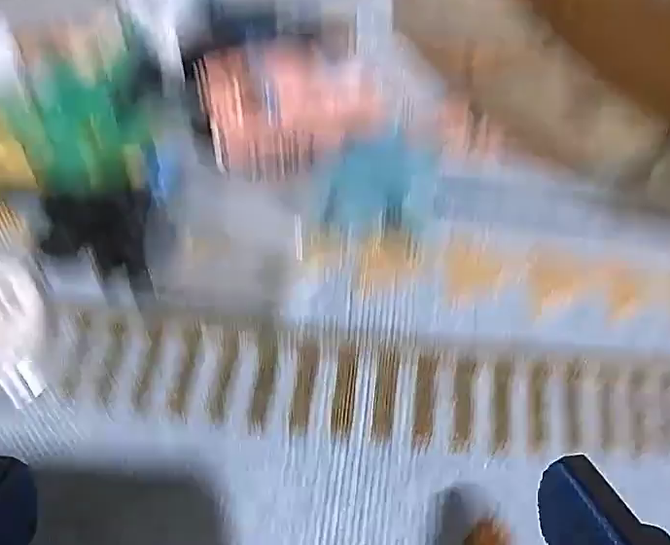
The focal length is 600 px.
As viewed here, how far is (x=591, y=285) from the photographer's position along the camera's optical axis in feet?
0.592

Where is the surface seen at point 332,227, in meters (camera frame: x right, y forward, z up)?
(-0.001, 0.189, 0.014)

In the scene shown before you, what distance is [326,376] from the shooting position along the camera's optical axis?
0.155 metres

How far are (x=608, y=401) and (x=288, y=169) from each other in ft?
0.412

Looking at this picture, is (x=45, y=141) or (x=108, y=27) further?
(x=108, y=27)

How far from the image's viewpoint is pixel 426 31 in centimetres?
27.2

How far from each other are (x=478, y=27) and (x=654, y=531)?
0.259 meters

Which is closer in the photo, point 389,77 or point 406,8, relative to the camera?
point 389,77

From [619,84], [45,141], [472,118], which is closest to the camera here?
[45,141]

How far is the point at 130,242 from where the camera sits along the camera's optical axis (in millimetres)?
168

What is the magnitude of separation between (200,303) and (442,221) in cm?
8.2

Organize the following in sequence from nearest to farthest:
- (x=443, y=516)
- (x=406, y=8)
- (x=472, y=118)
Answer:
(x=443, y=516) → (x=472, y=118) → (x=406, y=8)

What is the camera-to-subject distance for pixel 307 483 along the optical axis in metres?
0.137

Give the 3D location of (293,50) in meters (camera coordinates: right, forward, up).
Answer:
(-0.016, 0.234, 0.091)

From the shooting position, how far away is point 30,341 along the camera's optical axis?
0.149 metres

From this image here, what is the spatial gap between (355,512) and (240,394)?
0.042 metres

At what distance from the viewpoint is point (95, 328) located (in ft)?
0.522

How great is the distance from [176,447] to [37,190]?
100 mm

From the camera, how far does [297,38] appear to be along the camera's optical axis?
245 millimetres

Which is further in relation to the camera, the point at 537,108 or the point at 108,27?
the point at 537,108

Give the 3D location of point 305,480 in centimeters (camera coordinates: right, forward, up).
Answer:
(-0.6, 13.7, -5.0)

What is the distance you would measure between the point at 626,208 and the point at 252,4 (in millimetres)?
200

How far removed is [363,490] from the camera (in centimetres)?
13.7
